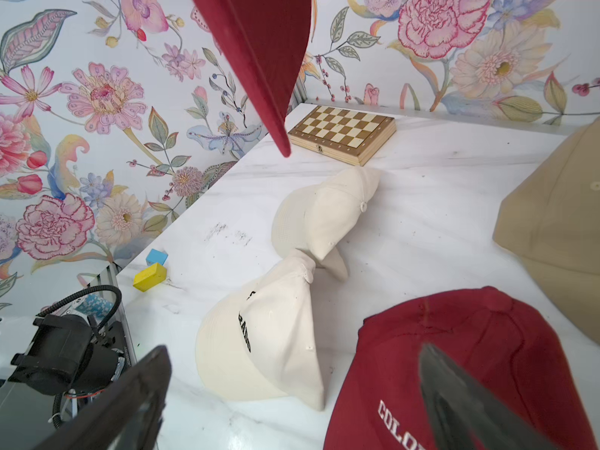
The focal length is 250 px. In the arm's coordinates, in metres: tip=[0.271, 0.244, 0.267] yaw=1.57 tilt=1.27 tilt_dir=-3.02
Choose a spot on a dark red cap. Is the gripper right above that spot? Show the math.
Dark red cap: at (492, 333)
Spot straight below the gripper: (377, 435)
Error right in the image ≈ 0.098 m
Error up in the image ≈ 0.039 m
Image right, in the arm's axes = (cos(yaw), sin(yaw)) = (cos(1.57), sin(1.57)) = (0.001, 1.000)
Image up, in the arm's axes = (-sin(yaw), cos(yaw)) = (-1.000, 0.001)
Move = error right * image right + error up * image up = 0.098 * (0.001, 1.000) + 0.039 * (-1.000, 0.001) = (-0.039, 0.098) m
Target = tip + move = (0.271, 0.244) + (-0.039, 0.098) = (0.232, 0.342) m
Length of the move = sqrt((-0.039)^2 + 0.098^2) = 0.105 m
Lined up (within 0.02 m)? 0.105 >= 0.02, so no
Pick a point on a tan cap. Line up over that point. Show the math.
Tan cap: at (580, 222)
Spot straight below the gripper: (377, 435)
Error right in the image ≈ 0.233 m
Error up in the image ≈ 0.143 m
Image right, in the arm's axes = (cos(yaw), sin(yaw)) = (cos(1.57), sin(1.57)) = (0.001, 1.000)
Image up, in the arm's axes = (-sin(yaw), cos(yaw)) = (-1.000, 0.001)
Move = error right * image right + error up * image up = 0.233 * (0.001, 1.000) + 0.143 * (-1.000, 0.001) = (-0.143, 0.233) m
Target = tip + move = (0.271, 0.244) + (-0.143, 0.233) = (0.128, 0.477) m
Length of the move = sqrt((-0.143)^2 + 0.233^2) = 0.273 m
Lined up already (within 0.02 m)? 0.273 >= 0.02, so no
